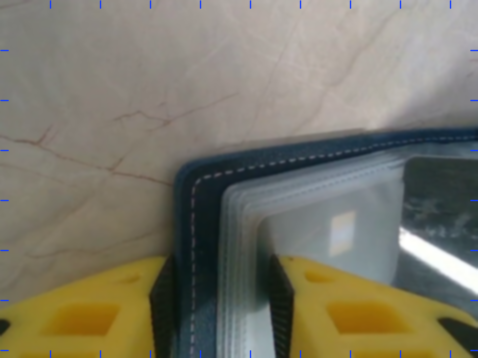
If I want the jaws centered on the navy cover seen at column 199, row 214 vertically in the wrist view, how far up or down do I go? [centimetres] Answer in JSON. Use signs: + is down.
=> {"down_cm": -1.7}
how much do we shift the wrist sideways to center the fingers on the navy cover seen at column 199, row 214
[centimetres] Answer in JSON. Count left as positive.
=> {"left_cm": 0.5}
